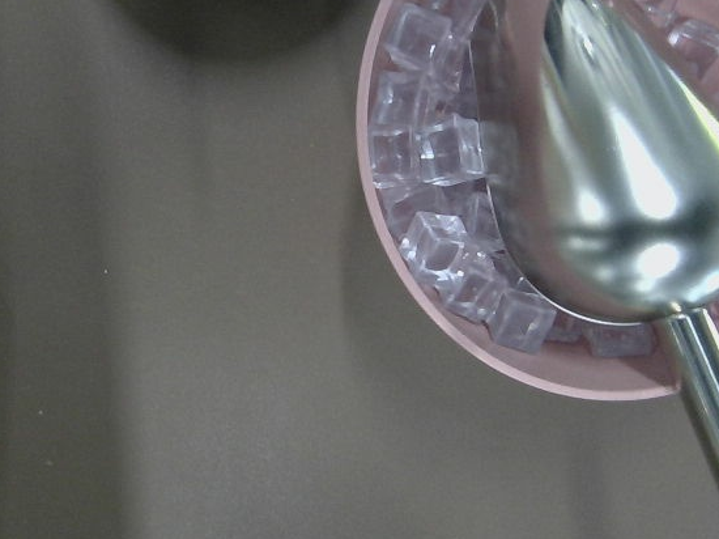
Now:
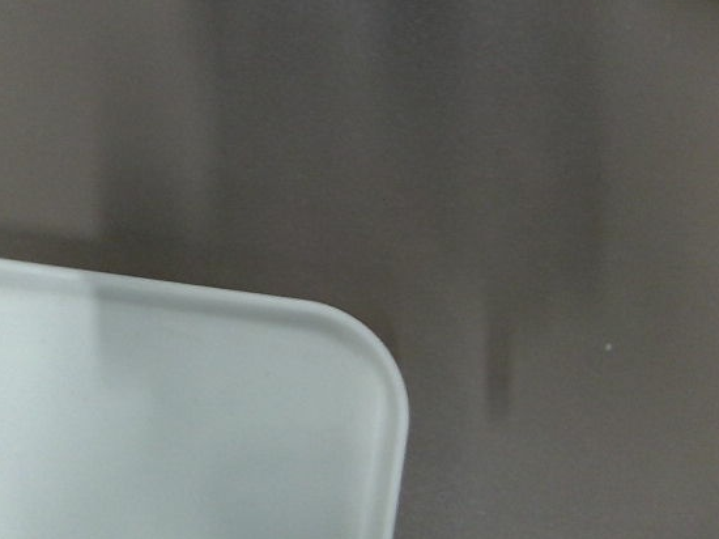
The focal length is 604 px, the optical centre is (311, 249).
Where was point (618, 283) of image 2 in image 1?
[111, 230]
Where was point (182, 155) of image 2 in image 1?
out of view
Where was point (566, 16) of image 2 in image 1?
[62, 58]
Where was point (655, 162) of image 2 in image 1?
[128, 151]
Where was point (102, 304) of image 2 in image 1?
out of view
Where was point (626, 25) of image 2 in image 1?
[102, 64]
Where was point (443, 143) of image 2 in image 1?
out of view
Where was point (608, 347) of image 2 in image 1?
[108, 272]
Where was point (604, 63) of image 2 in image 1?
[90, 88]
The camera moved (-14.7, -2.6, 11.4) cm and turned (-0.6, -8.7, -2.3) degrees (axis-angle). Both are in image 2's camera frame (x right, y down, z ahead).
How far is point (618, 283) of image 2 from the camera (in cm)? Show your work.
In image 1: (111, 230)
Lens distortion: small
With the camera's turn undone = (111, 230) rotated by (0.6, 8.7, 2.3) degrees = (210, 219)
Disparity in x = 210 - 618 = -408 px
Pixels from centre = 210 - 311 = -101 px
Depth = (focal length · move right - pixels from centre · move ahead) / disparity = (604 · (-14.7) - (-101) · 11.4) / (-408) = (-8878.8 - (-1151.4)) / (-408) = -7727.4 / (-408) = 18.9 cm
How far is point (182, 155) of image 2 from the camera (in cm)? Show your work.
In image 1: out of view, so can't triangulate
Depth by eye ≈ 19.2 cm
